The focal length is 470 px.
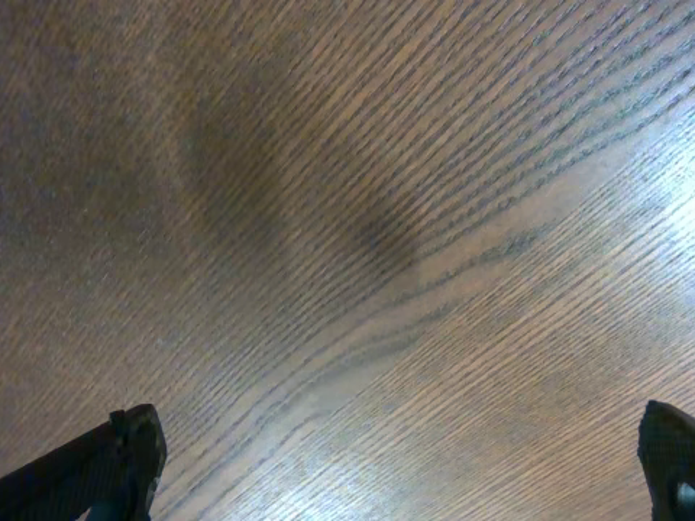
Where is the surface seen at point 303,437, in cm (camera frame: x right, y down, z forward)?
(-1.7, 6.9, 18.4)

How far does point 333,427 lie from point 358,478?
0.091 feet

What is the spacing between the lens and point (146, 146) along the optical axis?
0.145 m

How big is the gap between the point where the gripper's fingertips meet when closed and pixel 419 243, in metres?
0.067

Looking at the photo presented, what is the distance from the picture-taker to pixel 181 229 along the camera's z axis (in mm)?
154

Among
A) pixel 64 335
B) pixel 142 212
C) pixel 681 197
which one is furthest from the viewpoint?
pixel 64 335

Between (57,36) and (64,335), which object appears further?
(64,335)

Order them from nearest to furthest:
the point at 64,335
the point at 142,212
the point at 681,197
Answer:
the point at 681,197 → the point at 142,212 → the point at 64,335

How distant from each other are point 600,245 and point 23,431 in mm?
228

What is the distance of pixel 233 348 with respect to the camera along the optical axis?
0.560 ft

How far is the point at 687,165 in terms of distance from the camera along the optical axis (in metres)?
0.126

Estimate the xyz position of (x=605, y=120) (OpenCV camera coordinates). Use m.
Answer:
(0.072, -0.039, 0.125)

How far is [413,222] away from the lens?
144 mm

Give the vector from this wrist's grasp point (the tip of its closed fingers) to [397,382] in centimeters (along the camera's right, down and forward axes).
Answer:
(1.0, 1.0, 7.4)

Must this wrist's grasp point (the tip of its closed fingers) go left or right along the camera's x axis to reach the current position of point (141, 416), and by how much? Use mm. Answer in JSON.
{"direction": "left", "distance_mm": 47}

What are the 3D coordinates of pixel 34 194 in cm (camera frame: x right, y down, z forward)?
(-9.8, -2.1, 15.6)

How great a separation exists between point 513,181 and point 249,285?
9.1 cm

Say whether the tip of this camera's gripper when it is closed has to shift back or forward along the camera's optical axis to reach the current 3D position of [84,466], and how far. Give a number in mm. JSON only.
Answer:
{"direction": "back", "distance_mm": 19}

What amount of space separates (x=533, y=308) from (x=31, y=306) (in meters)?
0.173

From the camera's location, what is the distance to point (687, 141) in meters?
0.124

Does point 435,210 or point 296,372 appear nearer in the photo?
point 435,210

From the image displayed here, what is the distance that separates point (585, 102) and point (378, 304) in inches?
3.42

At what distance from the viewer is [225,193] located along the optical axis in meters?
0.147

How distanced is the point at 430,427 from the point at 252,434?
0.227 feet

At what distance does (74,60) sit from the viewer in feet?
0.450

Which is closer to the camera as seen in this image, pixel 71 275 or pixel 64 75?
pixel 64 75

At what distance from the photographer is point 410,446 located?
180mm
